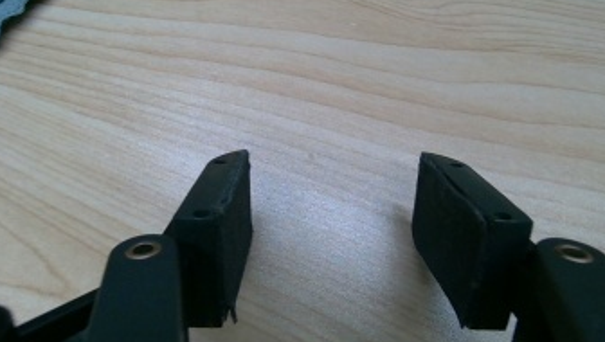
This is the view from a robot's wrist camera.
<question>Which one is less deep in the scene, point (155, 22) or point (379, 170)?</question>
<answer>Point (379, 170), by the look of it.</answer>
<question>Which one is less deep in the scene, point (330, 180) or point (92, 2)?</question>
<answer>Point (330, 180), by the look of it.</answer>
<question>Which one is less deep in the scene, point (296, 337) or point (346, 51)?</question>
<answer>Point (296, 337), by the look of it.</answer>
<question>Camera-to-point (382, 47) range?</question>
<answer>Point (382, 47) sits about 14.5cm away.</answer>
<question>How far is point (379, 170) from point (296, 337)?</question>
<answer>They're about 5.4cm apart.</answer>
